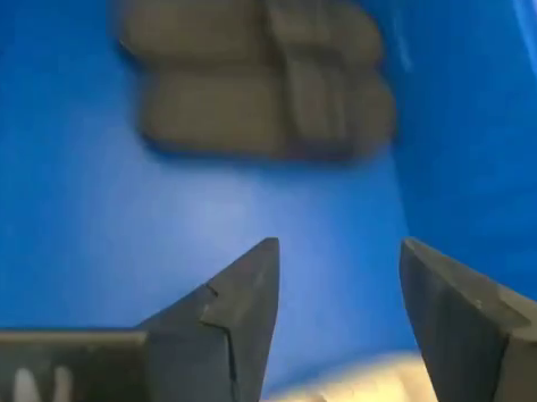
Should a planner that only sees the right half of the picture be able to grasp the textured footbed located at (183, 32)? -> No.
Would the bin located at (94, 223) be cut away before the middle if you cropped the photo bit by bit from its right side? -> No.
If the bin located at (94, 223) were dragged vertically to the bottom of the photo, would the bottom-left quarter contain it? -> Yes.
